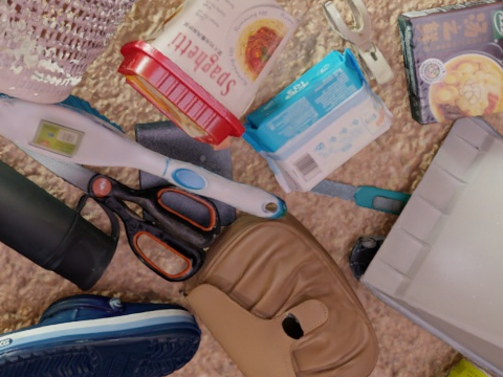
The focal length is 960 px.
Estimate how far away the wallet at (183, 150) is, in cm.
98.4
